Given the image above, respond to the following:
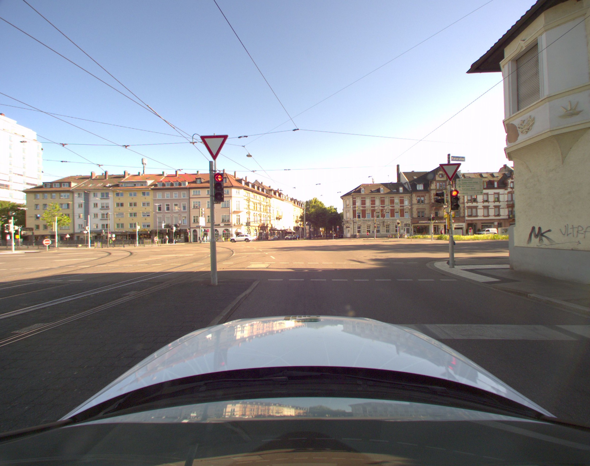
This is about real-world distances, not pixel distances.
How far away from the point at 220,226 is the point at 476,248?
53.6 meters

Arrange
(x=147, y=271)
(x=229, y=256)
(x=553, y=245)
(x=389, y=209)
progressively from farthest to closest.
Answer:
1. (x=389, y=209)
2. (x=229, y=256)
3. (x=147, y=271)
4. (x=553, y=245)

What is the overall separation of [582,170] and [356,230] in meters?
52.3

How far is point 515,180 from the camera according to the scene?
7476mm

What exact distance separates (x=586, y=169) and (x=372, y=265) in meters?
6.66

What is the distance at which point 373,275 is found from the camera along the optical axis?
7680mm

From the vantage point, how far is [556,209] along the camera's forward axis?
6323 mm

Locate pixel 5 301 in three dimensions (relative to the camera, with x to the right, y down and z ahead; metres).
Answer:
(-6.57, 1.54, 4.93)

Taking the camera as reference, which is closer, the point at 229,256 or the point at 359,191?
the point at 229,256

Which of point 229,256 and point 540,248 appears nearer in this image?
point 540,248

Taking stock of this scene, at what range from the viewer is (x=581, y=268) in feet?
18.8

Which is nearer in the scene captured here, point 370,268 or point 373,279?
point 373,279

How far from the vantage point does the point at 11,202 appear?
68463mm

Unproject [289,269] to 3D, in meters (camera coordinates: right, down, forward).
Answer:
(-0.39, 1.50, 8.77)

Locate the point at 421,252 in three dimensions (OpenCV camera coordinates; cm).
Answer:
(837, 141, 1509)

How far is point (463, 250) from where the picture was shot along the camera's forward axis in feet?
52.8

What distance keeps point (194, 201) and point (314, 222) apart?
3498cm

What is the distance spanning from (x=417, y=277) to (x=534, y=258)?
3.53m

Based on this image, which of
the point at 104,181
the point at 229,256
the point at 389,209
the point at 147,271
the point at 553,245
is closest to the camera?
the point at 553,245

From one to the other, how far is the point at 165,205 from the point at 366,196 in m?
53.1

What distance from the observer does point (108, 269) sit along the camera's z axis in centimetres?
980

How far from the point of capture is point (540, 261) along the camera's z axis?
6.71 m

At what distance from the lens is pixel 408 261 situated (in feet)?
36.8
